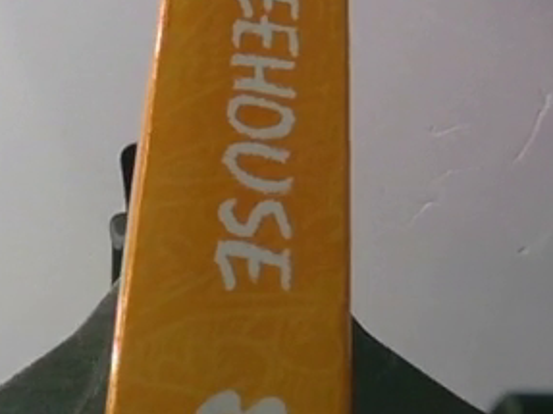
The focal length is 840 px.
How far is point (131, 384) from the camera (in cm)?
7.9
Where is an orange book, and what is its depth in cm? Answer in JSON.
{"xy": [230, 388], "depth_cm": 7.9}
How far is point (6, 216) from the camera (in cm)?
71.6
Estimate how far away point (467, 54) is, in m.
0.63
